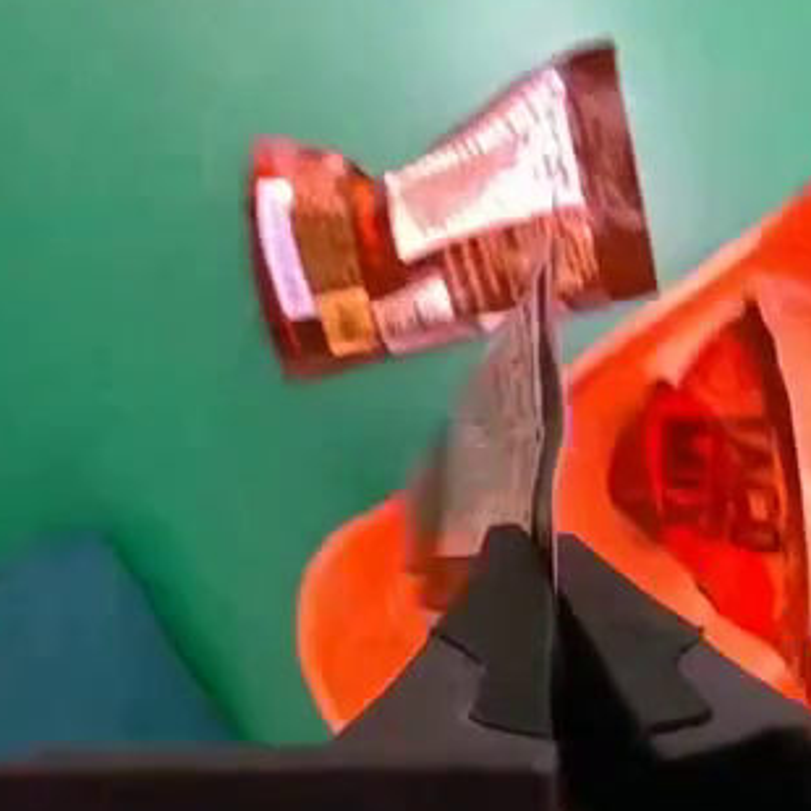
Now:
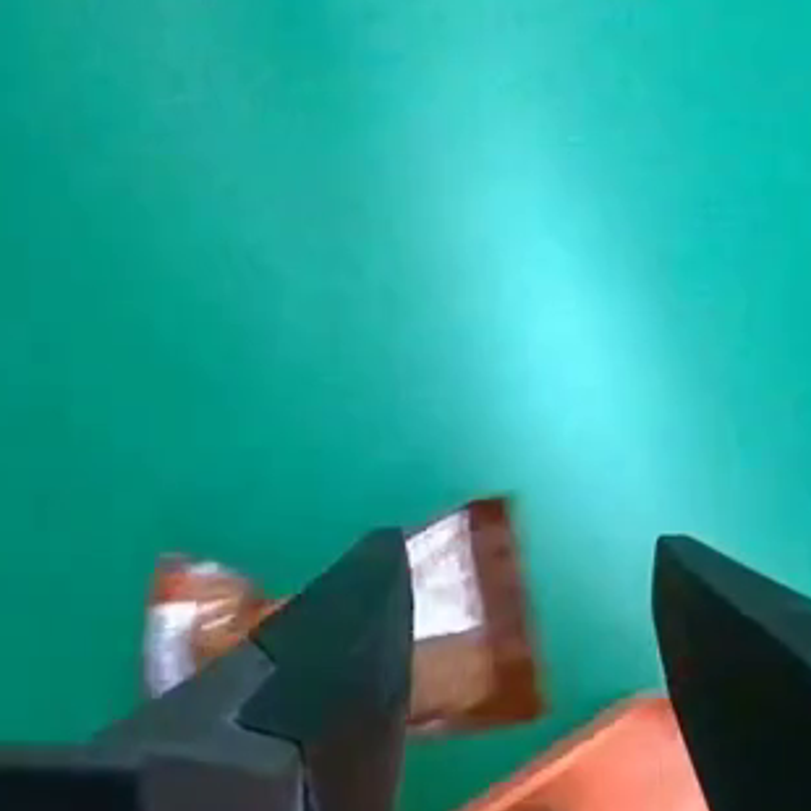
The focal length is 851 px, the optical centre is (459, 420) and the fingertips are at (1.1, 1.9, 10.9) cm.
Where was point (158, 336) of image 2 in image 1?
out of view
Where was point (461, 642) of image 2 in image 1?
[572, 212]
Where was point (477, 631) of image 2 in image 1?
[587, 205]
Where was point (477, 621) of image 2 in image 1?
[586, 190]
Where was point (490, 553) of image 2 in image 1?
[593, 119]
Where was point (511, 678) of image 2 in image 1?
[622, 250]
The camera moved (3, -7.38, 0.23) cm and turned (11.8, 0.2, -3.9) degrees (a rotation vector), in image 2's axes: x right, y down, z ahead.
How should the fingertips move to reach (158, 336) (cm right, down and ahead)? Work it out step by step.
Match in image 1: out of view, so can't triangulate
Depth ~ 29.8 cm
Right of the camera = (x - centre x) * depth / focal length = (158 - 459) * 29.8 / 851 = -10.5 cm
Down from the camera = (y - centre y) * depth / focal length = (336 - 420) * 29.8 / 851 = -2.9 cm
Offset = (right, down, depth) - fingertips = (-10.5, -2.9, 29.8) - (1.1, 1.9, 10.9) = (-11.6, -4.8, 18.9) cm
Between the fingers? no
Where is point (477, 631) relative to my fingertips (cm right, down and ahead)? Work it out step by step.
Match in image 1: (587, 205)
Lens distortion: small
Without the rotation = (587, 205) rotated by (-11.8, -0.2, 3.9) degrees = (588, 393)
Disparity in y = 393 - 631 = -238 px
Pixels from centre = 393 - 420 = -27 px
Depth = (focal length * move down - pixels from centre * move ahead) / disparity = (851 * (-7.38) - (-27) * 0.23) / (-238) = (-6280.38 - (-6.21)) / (-238) = -6274.17 / (-238) = 26.4 cm
Right of the camera = (x - centre x) * depth / focal length = (477 - 459) * 26.4 / 851 = 0.6 cm
Down from the camera = (y - centre y) * depth / focal length = (631 - 420) * 26.4 / 851 = 6.5 cm
Offset = (right, down, depth) - fingertips = (0.6, 6.5, 26.4) - (1.1, 1.9, 10.9) = (-0.5, 4.6, 15.5) cm
Between the fingers? no
